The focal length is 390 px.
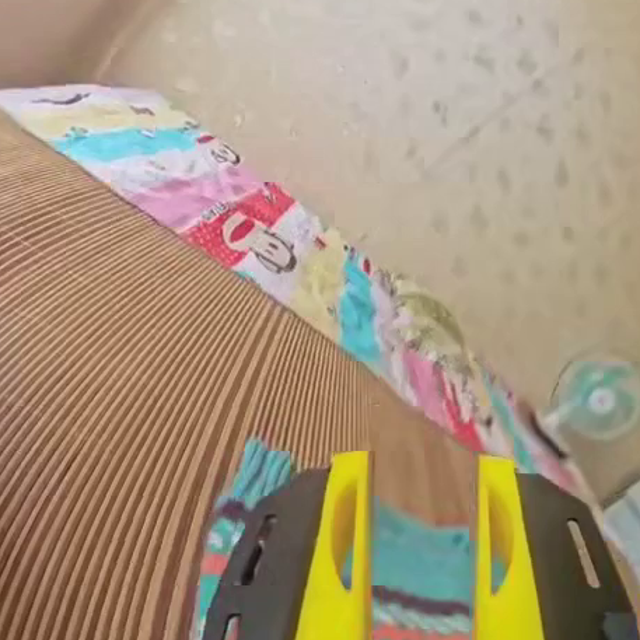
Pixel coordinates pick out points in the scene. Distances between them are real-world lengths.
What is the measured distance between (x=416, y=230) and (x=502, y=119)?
564 mm

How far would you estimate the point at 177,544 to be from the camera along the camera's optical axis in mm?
298

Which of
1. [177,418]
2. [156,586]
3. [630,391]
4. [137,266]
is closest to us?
[156,586]

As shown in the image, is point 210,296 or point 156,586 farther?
point 210,296

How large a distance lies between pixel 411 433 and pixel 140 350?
52.3 centimetres

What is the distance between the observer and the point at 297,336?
75.1 cm

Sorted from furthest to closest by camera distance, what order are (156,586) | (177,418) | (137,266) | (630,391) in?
1. (630,391)
2. (137,266)
3. (177,418)
4. (156,586)

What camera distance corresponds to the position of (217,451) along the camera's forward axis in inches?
16.31

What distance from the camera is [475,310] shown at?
1707mm

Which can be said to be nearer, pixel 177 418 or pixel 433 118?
pixel 177 418

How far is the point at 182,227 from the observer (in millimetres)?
793

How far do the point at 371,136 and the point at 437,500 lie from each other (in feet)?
4.47

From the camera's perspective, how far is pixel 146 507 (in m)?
0.31

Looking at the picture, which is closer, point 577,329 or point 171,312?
point 171,312

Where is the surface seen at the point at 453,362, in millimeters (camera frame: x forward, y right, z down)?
(1282, 442, 129)

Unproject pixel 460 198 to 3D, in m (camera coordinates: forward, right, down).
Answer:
(1.547, 0.524, -0.515)

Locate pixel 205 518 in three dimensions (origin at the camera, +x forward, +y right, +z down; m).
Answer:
(0.335, -0.115, 0.172)

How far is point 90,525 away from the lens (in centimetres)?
26.9

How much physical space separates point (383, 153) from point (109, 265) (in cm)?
123.0

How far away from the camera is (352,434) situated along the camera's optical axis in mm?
604

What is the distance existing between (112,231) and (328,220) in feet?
3.63

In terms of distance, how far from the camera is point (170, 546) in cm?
29.2

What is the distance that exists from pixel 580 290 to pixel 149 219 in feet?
5.63
